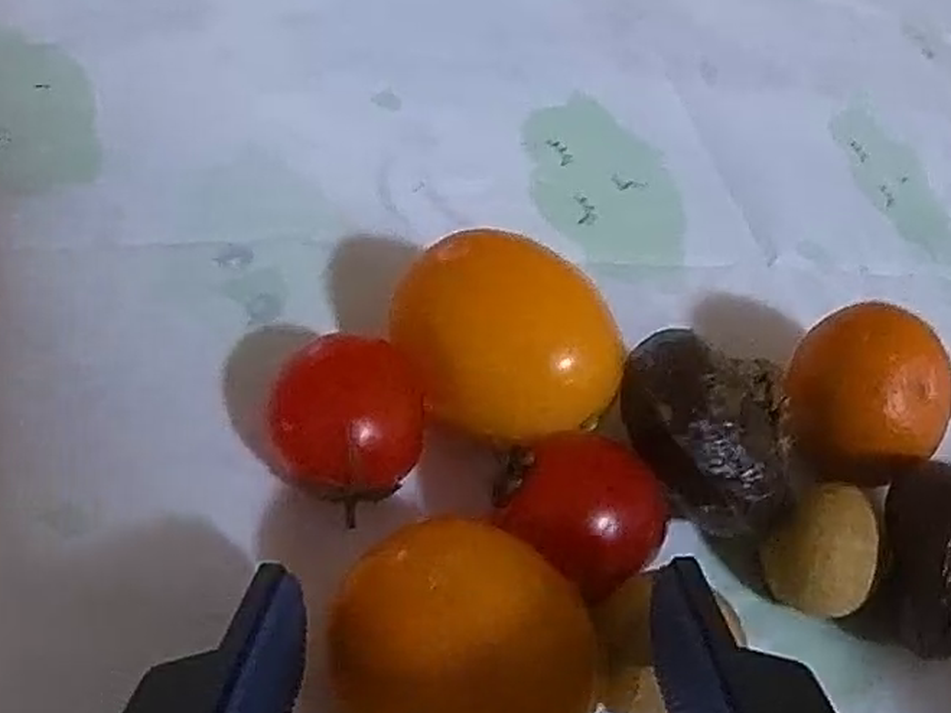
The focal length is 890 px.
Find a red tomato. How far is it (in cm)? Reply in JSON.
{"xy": [345, 403], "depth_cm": 14.0}
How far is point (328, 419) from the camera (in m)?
0.14
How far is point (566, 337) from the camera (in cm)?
14.9
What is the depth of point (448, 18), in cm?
26.3
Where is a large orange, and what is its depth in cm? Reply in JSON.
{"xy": [458, 644], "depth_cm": 11.0}
